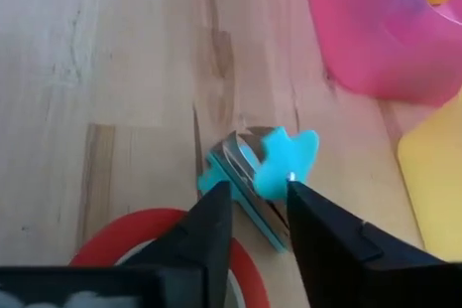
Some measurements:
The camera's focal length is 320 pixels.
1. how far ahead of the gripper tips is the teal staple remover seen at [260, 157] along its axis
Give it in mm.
Looks like 15 mm.
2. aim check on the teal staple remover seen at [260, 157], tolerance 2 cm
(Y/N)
Y
